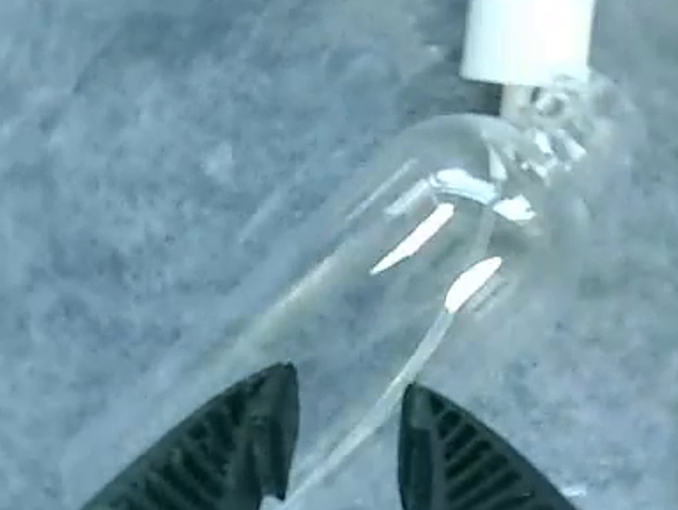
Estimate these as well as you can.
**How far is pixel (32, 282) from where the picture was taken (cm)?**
roughly 14 centimeters

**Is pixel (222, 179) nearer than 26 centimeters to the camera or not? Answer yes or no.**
yes

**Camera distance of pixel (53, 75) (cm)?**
roughly 14 centimeters

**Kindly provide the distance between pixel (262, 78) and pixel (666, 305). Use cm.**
roughly 8 centimeters

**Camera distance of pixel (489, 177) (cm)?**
roughly 13 centimeters

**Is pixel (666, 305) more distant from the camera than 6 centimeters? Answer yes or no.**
yes

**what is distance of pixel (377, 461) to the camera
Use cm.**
roughly 14 centimeters

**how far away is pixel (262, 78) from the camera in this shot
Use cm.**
roughly 14 centimeters

